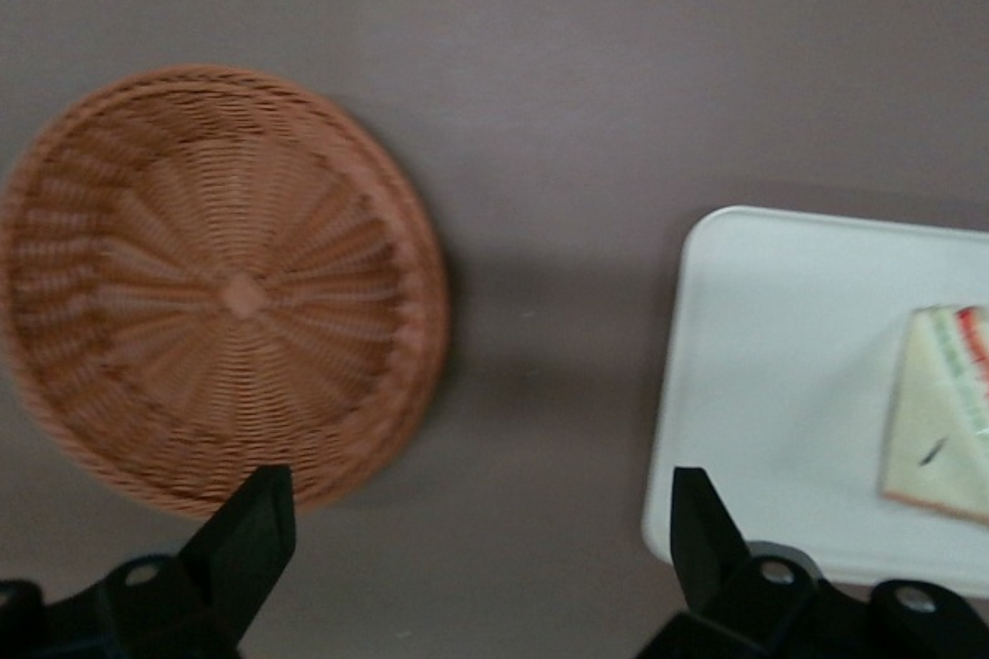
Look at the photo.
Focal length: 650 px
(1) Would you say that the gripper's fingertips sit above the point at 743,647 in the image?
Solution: Yes.
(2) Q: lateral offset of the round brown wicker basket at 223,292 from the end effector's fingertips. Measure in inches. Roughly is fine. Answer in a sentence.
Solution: The lateral offset of the round brown wicker basket at 223,292 from the gripper fingertips is 8 in to the left.
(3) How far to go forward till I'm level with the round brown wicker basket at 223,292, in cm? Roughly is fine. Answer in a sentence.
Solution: The forward offset of the round brown wicker basket at 223,292 from the gripper's fingertips along the approach axis is 28 cm.
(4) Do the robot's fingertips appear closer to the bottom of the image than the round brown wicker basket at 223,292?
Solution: Yes.
